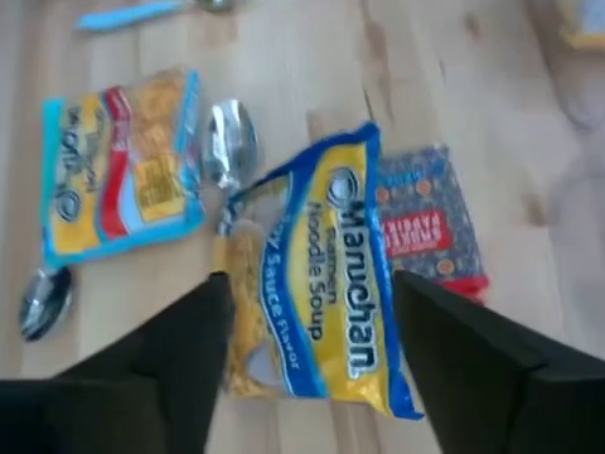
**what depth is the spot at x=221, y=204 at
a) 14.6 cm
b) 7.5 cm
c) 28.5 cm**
c

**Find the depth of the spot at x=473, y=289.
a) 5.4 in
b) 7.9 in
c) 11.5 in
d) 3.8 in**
b

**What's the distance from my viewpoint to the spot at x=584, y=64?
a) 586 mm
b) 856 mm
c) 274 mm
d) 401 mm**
c

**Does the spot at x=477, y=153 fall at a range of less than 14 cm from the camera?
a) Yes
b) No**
b

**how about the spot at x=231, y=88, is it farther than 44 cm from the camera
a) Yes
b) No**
b

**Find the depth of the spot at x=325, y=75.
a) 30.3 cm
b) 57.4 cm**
a

